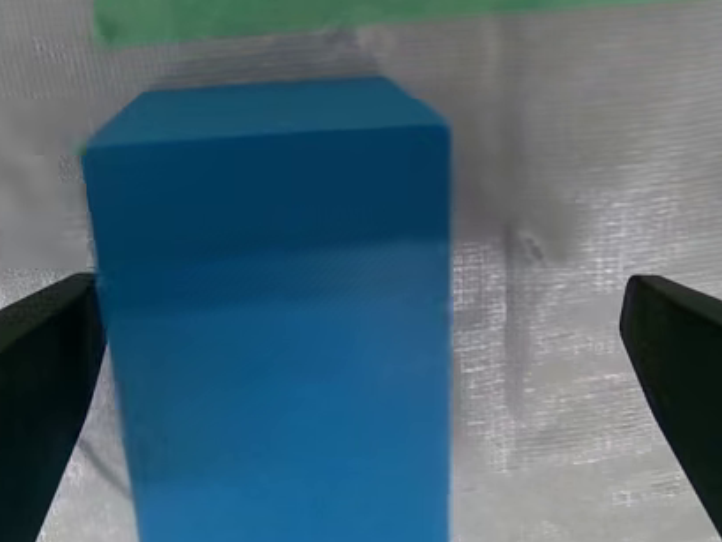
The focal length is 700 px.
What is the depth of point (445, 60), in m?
0.110
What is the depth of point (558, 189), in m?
0.117
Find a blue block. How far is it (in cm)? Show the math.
Position in the image: (270, 218)
Endpoints: (110, 343), (449, 343)
Apparent size = 449 - 110 = 339 px
True size ≈ 3.9 cm
Depth = focal length × true size / apparent size = 700 × 3.9 / 339 = 8.1 cm
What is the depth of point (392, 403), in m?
0.083
